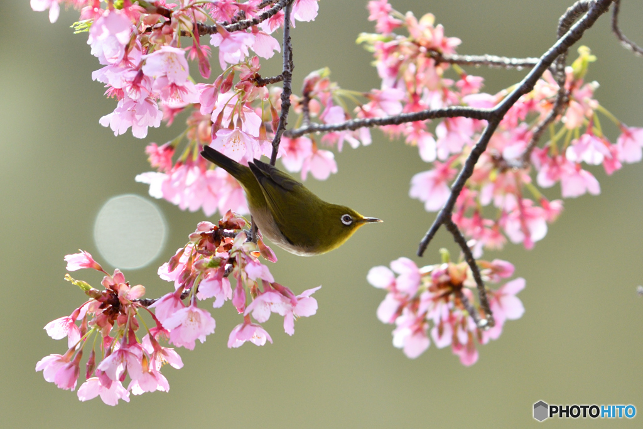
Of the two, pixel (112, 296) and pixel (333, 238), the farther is pixel (333, 238).
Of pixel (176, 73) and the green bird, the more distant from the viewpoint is the green bird.
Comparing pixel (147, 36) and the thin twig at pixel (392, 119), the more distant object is the thin twig at pixel (392, 119).
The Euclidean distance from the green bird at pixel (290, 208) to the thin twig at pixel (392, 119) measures 83 millimeters.
